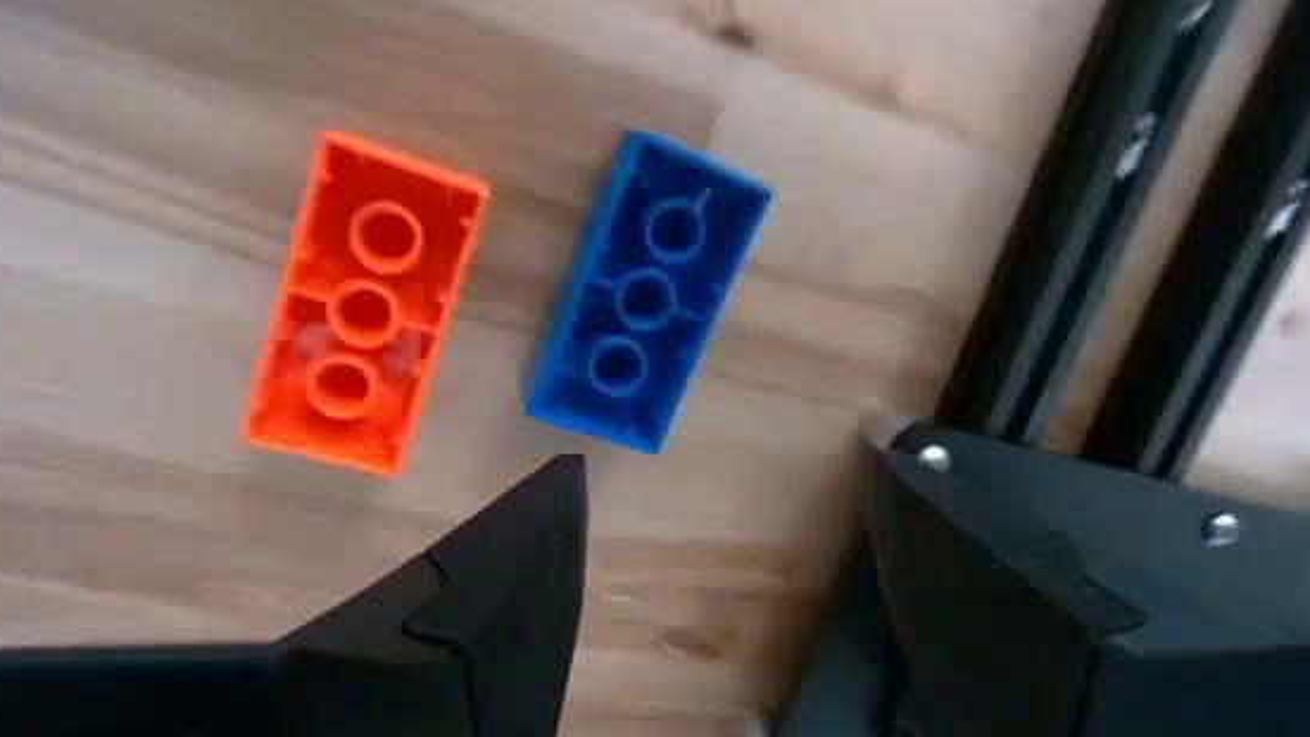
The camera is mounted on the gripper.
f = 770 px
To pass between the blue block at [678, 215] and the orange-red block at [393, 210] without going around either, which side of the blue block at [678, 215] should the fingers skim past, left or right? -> left
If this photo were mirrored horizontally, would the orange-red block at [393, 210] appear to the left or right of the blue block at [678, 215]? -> right
